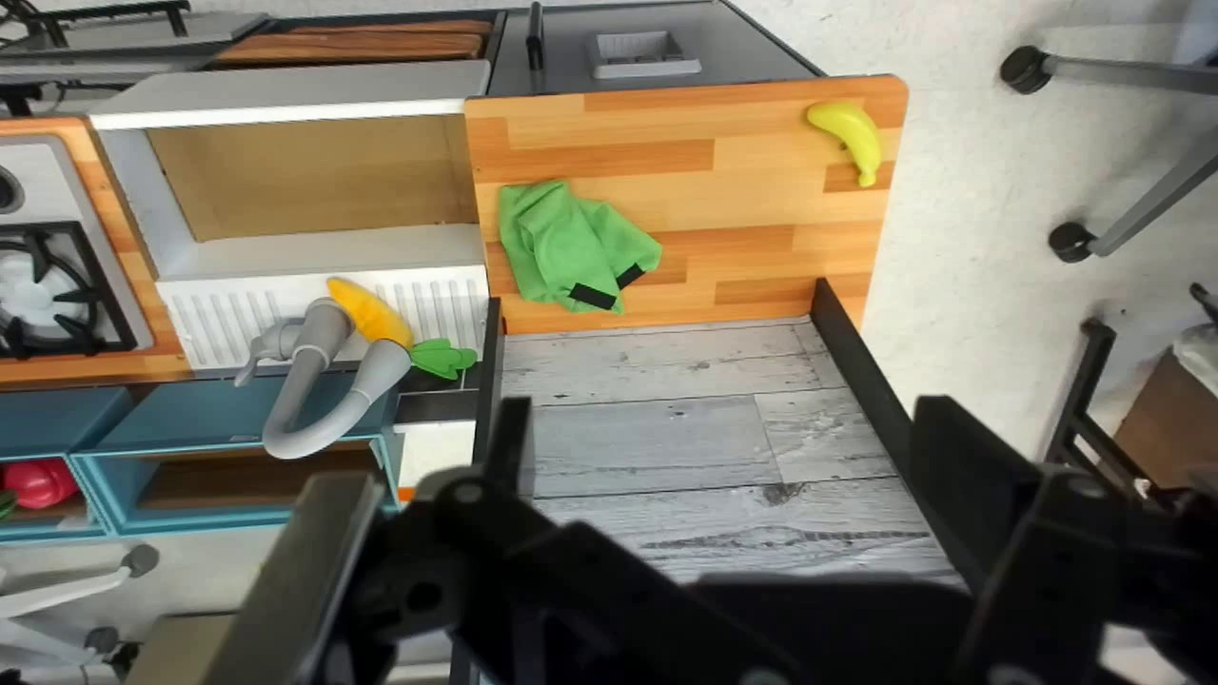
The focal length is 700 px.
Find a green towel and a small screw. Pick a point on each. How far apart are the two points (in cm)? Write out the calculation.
Green towel: at (581, 253), depth: about 63.6 cm
Small screw: at (467, 493), depth: about 11.2 cm
Difference in the image plane: about 10.8 cm
Depth difference = 63.6 - 11.2 = 52.4 cm
Straight-line distance = sqrt(difference in the image plane^2 + depth difference^2) = sqrt(10.8^2 + 52.4^2) = 53.5 cm
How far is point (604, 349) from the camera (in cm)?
68.7
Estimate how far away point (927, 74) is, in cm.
113.9
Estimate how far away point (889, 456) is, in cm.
53.5
